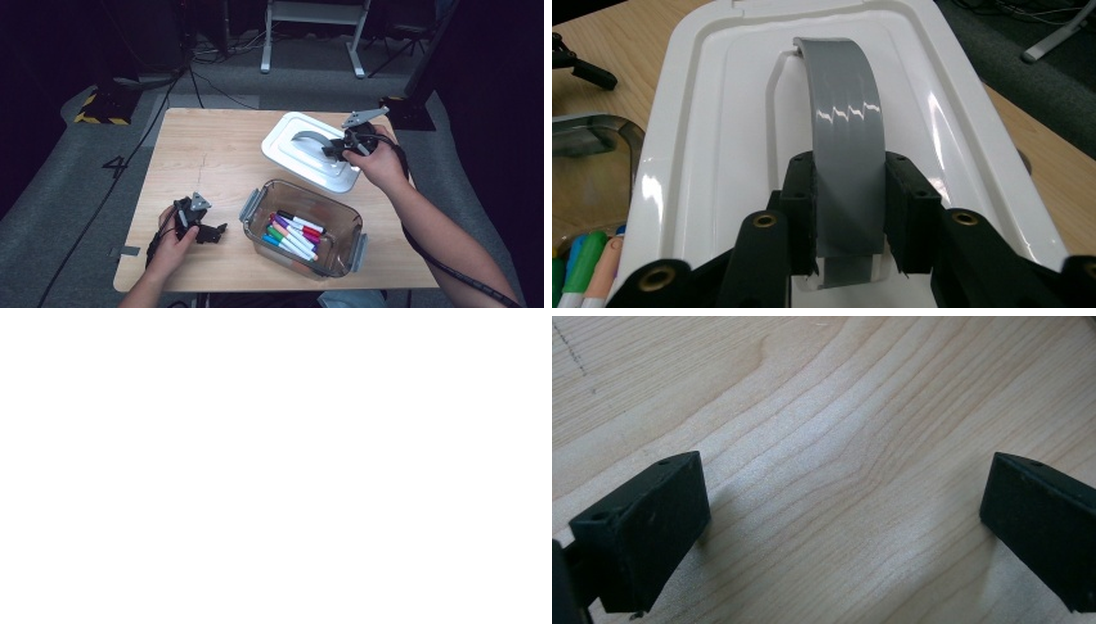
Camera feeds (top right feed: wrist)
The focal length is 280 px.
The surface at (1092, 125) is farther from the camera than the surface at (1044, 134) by eighty-seven centimetres.
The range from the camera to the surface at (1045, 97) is one hundred twenty-eight centimetres.
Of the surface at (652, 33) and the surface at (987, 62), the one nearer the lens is the surface at (652, 33).
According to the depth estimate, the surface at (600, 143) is eighteen centimetres from the camera.
